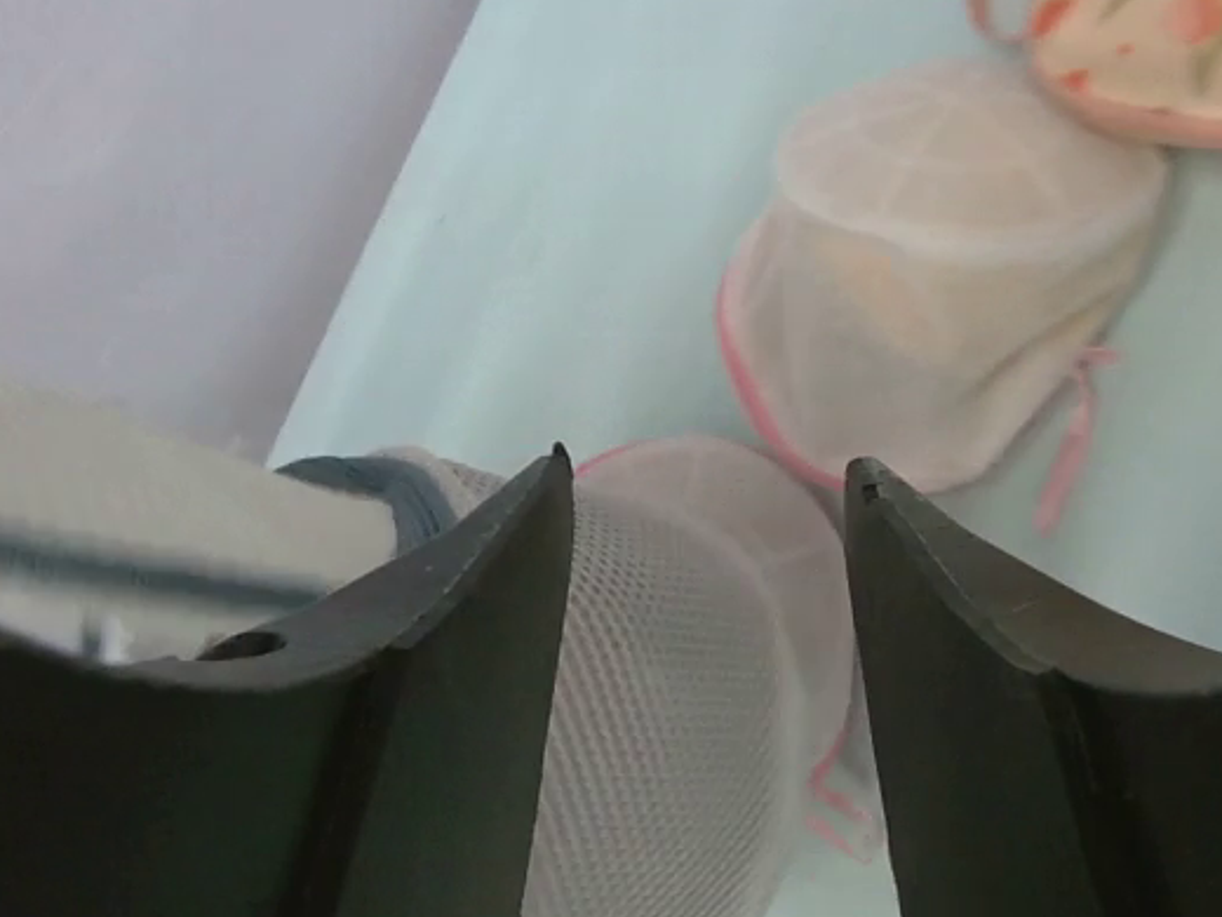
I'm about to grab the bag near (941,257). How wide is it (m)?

0.139 m

